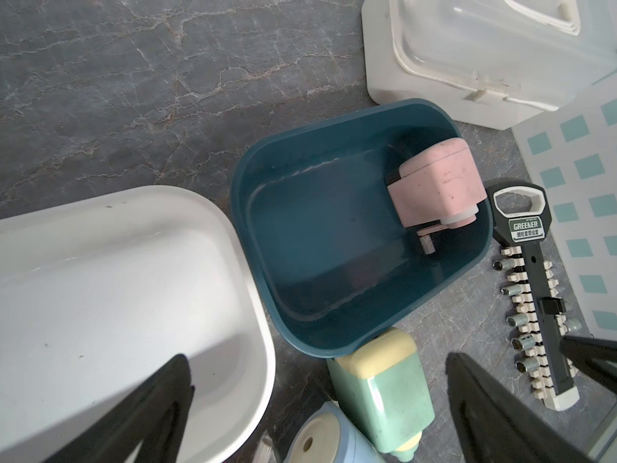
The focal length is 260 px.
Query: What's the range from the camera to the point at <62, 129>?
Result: 0.211 meters.
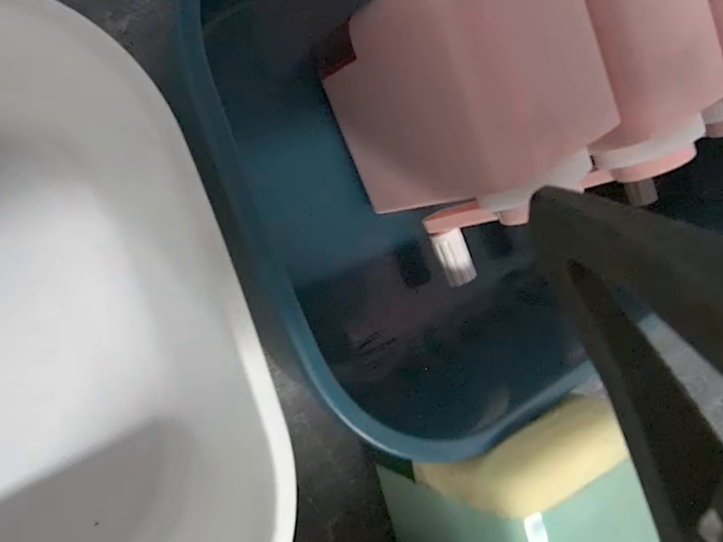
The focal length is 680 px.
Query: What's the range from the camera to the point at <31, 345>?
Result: 0.192 meters.
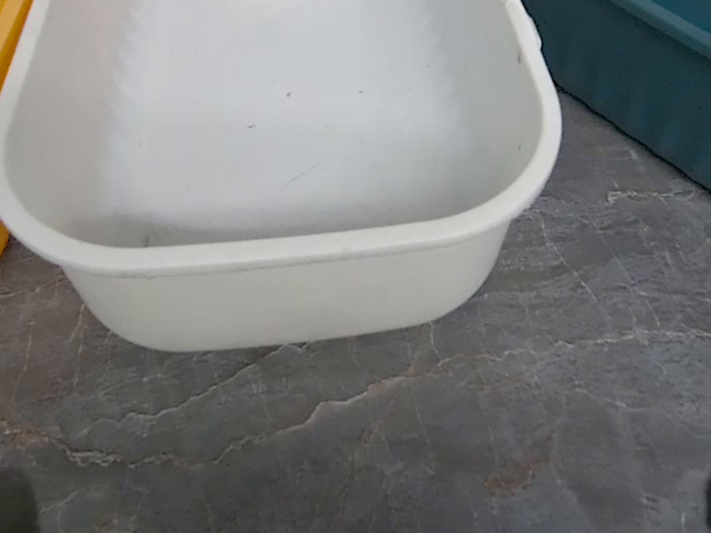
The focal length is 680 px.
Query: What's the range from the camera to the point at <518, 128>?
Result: 0.208 meters.
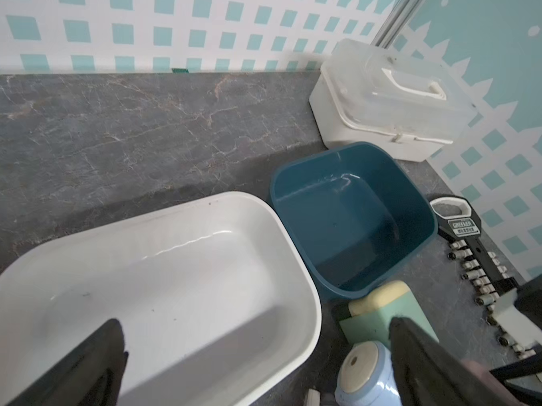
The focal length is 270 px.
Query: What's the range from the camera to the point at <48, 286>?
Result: 0.222 meters.
